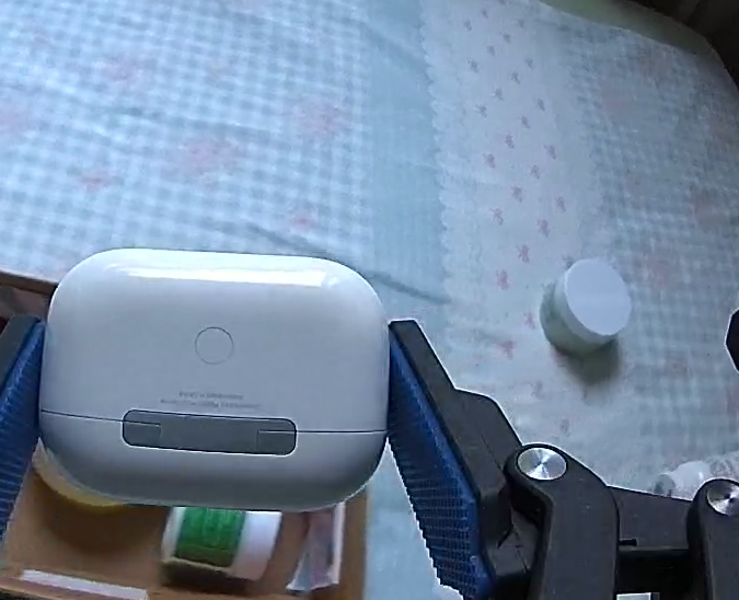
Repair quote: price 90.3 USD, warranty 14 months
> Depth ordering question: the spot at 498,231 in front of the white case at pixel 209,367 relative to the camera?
no
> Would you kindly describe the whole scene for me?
A gripper is holding a glossy, rounded case above a table with a patterned cloth. A small jar with a lid stands on the cloth to the right, and a box with several items in it sits beneath the case.
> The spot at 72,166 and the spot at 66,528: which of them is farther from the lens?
the spot at 72,166
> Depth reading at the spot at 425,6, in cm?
67.2 centimetres
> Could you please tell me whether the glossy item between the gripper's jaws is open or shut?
It is shut.
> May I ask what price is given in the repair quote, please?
The price given in the repair quote is 90.3 USD.
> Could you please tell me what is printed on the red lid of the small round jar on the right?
The lid is actually white, with no visible print.
